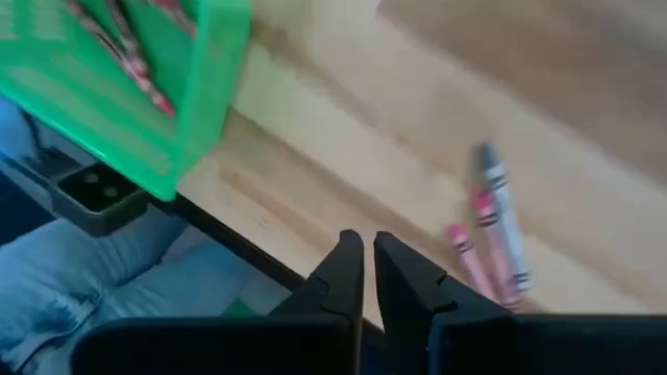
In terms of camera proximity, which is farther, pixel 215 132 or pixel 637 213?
pixel 215 132

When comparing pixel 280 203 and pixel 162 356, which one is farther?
pixel 280 203

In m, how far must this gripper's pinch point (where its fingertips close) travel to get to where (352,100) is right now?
0.097

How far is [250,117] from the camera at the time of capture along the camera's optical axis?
0.208 meters

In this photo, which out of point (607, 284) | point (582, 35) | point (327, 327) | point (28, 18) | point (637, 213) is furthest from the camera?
point (28, 18)

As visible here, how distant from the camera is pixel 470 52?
0.499 ft

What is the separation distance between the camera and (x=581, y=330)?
0.034 metres

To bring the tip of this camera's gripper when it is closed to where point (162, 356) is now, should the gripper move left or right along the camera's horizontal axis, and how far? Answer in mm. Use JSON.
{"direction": "left", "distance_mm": 29}

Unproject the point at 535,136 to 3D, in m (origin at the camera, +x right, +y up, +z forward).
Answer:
(0.093, 0.024, 0.159)

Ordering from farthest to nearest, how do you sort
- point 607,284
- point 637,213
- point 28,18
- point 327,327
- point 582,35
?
point 28,18
point 607,284
point 637,213
point 582,35
point 327,327

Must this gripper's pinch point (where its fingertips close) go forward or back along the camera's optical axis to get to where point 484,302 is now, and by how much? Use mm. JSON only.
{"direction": "back", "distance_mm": 47}

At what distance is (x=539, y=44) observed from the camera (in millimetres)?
142

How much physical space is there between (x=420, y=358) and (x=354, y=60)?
0.144 m

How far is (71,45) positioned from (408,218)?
0.805 feet

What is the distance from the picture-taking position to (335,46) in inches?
6.74

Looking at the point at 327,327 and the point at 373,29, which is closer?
the point at 327,327

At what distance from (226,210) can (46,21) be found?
162mm

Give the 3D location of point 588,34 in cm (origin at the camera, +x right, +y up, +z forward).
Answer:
(10.1, 6.2, 13.5)

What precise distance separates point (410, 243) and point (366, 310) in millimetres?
75

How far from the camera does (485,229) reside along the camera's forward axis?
0.190m

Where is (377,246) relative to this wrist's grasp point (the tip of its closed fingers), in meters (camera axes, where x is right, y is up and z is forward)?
(0.000, 0.002, -0.013)

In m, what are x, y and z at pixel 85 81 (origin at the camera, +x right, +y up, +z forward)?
(-0.161, 0.067, 0.212)

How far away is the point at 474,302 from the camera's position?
0.203ft

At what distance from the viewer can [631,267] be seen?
17.2 cm

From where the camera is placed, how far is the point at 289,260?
255 millimetres

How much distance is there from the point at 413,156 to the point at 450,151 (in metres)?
0.020

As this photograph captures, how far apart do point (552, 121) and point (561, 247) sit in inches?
2.79
